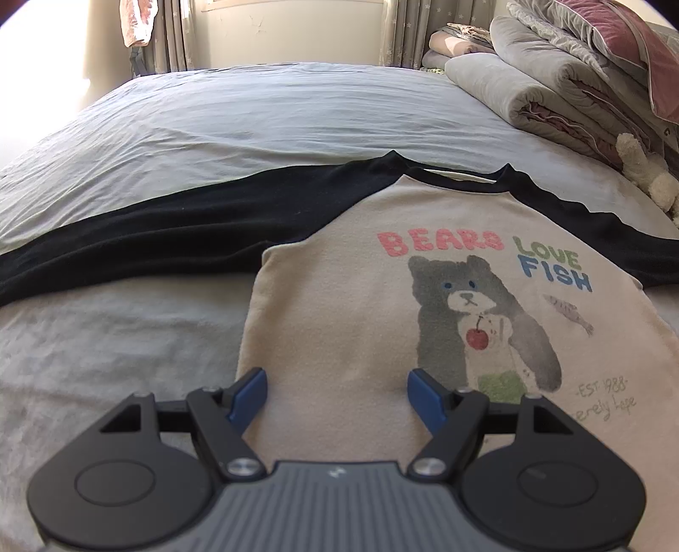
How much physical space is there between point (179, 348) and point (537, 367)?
0.706ft

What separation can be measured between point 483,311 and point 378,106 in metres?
0.52

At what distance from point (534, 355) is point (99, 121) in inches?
40.22

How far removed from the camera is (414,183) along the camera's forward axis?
0.30 meters

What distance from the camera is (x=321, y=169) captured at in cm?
31.0

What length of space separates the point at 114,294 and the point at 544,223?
402 millimetres

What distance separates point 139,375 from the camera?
152 millimetres

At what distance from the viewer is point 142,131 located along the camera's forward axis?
1.460ft

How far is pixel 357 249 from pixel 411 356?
0.298ft

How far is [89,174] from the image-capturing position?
1.100 feet

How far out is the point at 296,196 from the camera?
272mm

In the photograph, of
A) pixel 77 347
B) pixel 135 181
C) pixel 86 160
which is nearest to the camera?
pixel 77 347

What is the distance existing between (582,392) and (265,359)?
0.641 feet

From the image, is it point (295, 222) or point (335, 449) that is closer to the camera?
point (335, 449)

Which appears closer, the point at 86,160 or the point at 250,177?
the point at 250,177

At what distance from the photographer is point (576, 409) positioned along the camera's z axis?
0.14m

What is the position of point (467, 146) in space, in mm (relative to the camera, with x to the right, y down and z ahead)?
(199, -233, 415)

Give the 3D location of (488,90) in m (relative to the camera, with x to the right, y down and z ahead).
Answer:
(0.395, -0.544, 0.624)

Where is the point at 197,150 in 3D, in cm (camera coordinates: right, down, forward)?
(-18.5, -19.5, 35.6)

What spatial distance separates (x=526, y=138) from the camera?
1.670 ft

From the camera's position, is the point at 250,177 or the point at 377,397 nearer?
the point at 377,397

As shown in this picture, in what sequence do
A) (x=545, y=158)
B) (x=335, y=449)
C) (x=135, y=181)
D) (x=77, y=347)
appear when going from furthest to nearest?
(x=545, y=158) → (x=135, y=181) → (x=77, y=347) → (x=335, y=449)

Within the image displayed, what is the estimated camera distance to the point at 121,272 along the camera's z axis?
0.650 ft
